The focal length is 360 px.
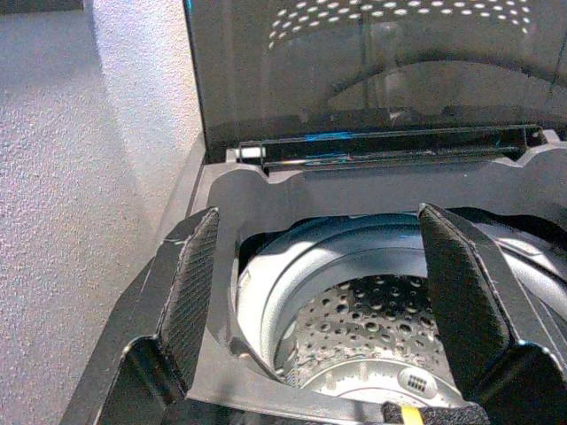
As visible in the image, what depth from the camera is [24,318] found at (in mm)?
297

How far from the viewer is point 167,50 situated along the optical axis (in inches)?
19.98

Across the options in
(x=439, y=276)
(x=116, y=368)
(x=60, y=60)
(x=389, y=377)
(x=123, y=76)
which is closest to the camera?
(x=116, y=368)

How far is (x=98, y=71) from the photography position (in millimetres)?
468

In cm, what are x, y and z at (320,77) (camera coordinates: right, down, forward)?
(3.6, -13.9, 38.4)

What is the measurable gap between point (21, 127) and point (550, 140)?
53.6 centimetres

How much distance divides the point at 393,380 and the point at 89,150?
642 millimetres

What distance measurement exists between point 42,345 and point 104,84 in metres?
0.34

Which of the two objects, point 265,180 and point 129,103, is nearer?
point 265,180

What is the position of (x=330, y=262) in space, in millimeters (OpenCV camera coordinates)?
(62, 79, 509)

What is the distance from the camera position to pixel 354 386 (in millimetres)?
663

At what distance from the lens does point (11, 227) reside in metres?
0.29

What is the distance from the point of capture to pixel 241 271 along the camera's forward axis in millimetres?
426

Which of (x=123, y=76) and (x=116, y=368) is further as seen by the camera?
(x=123, y=76)

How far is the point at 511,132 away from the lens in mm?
404

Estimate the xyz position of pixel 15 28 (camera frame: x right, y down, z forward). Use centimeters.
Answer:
(-23.6, -15.5, 31.1)

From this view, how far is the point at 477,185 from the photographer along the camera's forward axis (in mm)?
422

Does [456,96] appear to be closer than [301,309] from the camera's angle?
Yes

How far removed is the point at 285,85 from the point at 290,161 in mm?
82

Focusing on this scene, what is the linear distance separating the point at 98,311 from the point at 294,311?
0.802 feet

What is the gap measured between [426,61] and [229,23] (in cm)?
21.0

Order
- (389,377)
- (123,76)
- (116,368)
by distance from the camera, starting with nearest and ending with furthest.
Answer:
1. (116,368)
2. (123,76)
3. (389,377)

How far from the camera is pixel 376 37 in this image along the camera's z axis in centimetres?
36.7
